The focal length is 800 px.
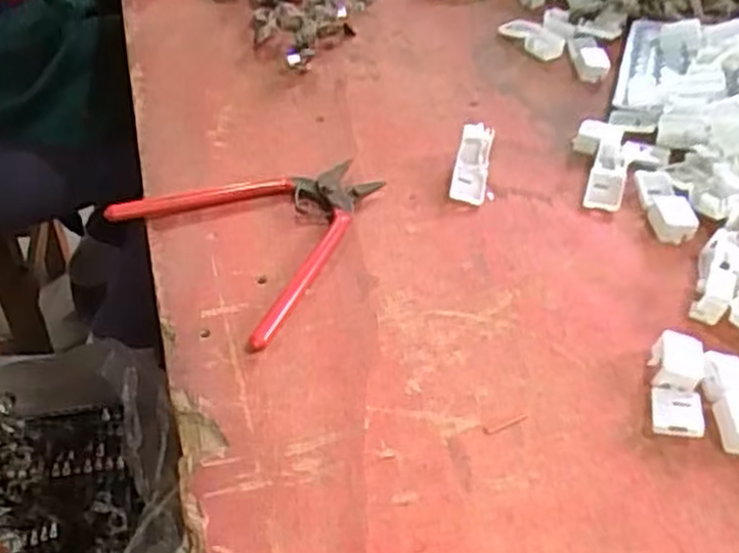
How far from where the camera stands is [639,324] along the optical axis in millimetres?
410

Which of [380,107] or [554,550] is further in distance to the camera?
[380,107]

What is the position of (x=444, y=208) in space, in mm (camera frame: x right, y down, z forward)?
(42, -39, 473)

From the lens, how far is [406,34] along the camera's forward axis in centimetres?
65.6

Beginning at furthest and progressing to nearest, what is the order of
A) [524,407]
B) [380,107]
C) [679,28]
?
[679,28] > [380,107] > [524,407]

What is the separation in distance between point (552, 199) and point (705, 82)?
151 millimetres

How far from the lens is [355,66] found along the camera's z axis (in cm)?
60.9

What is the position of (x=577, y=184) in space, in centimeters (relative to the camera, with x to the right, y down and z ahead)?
(12.4, -5.4, 50.1)

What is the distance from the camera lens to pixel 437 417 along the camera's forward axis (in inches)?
14.04

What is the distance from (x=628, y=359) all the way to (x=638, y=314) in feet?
0.115

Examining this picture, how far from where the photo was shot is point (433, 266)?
0.435 m

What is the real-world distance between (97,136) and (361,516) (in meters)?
0.632

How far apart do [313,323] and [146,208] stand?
0.123 meters

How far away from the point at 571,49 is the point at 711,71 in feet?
0.333

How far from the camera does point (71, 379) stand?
2.422 ft

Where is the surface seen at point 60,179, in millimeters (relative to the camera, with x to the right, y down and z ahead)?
(-338, -107, 851)

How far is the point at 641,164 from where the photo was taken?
510 millimetres

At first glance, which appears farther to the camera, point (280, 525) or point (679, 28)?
point (679, 28)

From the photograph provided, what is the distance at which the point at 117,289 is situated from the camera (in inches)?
44.05

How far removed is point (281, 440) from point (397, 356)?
0.075m

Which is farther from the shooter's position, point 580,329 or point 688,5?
point 688,5

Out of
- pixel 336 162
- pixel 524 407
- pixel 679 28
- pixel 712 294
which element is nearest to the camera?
pixel 524 407

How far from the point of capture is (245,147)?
51.2 cm
